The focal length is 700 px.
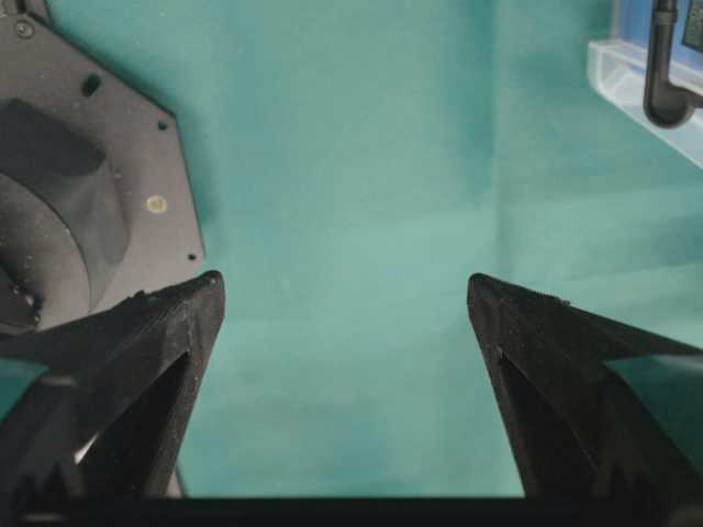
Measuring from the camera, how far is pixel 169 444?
13.3 cm

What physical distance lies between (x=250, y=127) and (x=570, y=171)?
193 millimetres

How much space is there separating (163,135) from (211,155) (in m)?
0.03

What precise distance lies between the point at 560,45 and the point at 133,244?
0.878ft

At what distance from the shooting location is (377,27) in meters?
0.37

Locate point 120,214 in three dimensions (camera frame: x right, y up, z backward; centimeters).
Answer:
(-12.6, 2.5, -40.0)

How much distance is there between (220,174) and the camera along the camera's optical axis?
0.40 meters

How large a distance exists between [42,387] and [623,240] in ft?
1.38

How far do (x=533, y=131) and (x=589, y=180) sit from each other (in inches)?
2.02

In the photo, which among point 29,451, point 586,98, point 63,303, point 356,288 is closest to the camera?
point 29,451

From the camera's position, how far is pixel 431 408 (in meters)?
0.50

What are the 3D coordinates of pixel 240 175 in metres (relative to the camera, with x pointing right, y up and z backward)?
(-0.058, 0.048, -0.405)

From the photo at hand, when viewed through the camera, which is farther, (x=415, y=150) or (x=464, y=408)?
(x=464, y=408)

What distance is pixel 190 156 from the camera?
1.301 ft

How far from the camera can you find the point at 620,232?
1.465 ft

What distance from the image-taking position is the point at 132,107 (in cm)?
36.6

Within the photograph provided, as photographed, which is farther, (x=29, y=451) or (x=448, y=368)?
(x=448, y=368)

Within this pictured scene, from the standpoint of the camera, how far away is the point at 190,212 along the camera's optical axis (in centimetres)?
39.6

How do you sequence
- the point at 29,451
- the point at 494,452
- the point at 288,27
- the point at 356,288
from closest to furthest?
1. the point at 29,451
2. the point at 288,27
3. the point at 356,288
4. the point at 494,452

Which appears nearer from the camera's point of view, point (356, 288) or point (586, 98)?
point (586, 98)

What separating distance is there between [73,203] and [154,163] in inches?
1.89

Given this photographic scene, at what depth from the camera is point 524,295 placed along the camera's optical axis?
5.47 inches

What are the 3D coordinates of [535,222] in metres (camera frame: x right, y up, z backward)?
(0.122, 0.022, -0.437)
